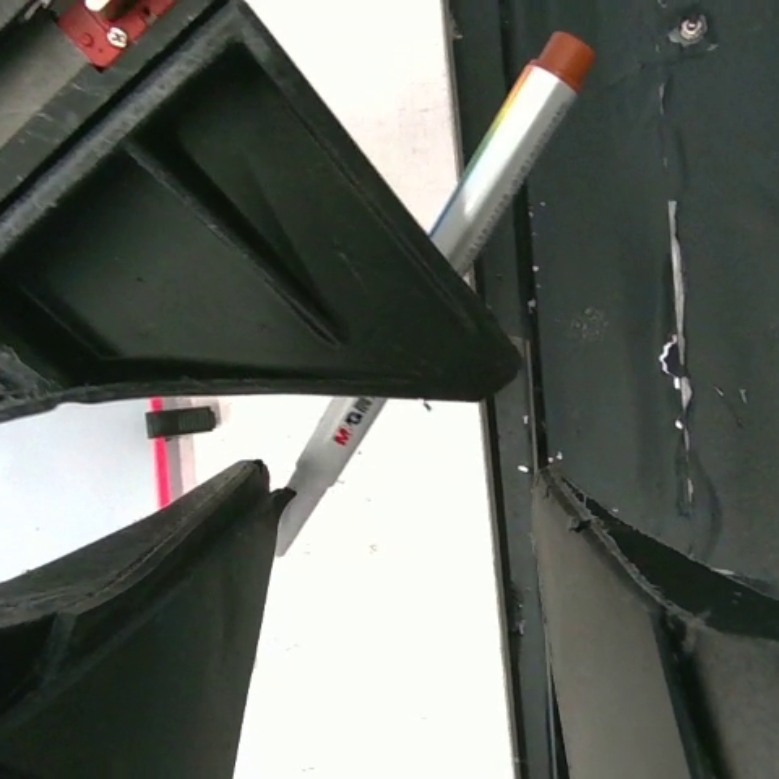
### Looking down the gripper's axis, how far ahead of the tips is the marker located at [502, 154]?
33 mm

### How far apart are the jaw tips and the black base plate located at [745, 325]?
209 mm

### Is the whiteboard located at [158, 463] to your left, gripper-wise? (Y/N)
Y

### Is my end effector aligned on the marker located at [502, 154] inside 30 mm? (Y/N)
N

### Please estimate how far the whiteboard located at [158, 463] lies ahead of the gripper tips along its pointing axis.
119 mm

